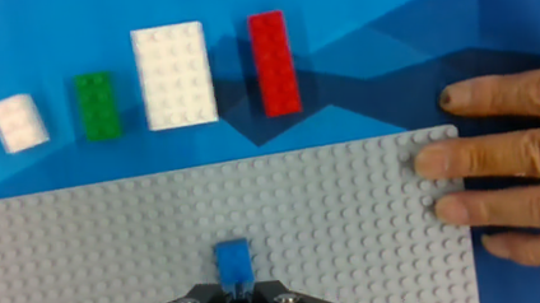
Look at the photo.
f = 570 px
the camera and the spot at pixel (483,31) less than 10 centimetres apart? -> no
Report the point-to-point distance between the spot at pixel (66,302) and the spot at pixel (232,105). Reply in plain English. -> The distance of the spot at pixel (66,302) from the spot at pixel (232,105) is about 13.0 centimetres.
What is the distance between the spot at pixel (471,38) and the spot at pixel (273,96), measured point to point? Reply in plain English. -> Between the spot at pixel (471,38) and the spot at pixel (273,96), the distance is 10.2 centimetres.
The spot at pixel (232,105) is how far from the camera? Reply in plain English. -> The spot at pixel (232,105) appears at a camera distance of 28.3 centimetres.
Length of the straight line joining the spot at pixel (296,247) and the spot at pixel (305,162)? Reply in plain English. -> Straight-line distance, the spot at pixel (296,247) to the spot at pixel (305,162): 4.4 centimetres.
